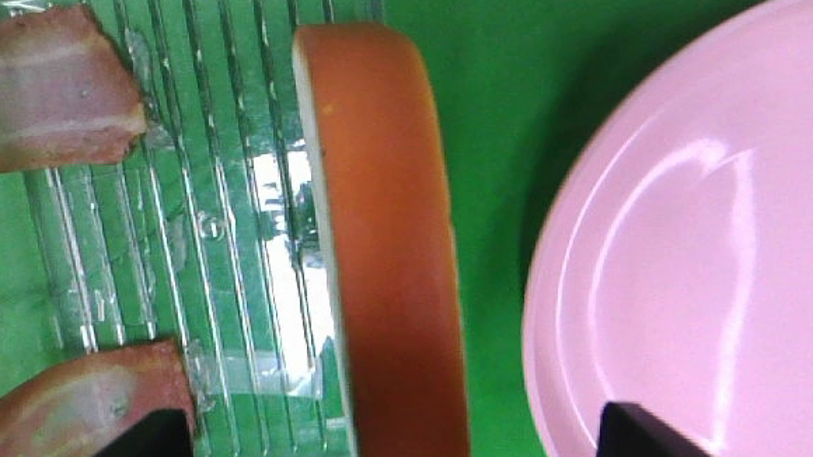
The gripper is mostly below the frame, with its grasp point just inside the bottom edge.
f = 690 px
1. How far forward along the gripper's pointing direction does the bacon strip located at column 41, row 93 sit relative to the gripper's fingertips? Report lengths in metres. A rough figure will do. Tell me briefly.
Approx. 0.13 m.
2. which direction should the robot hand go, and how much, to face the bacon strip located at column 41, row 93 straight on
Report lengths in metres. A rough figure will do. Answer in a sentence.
Slide 0.11 m to the left and 0.05 m up.
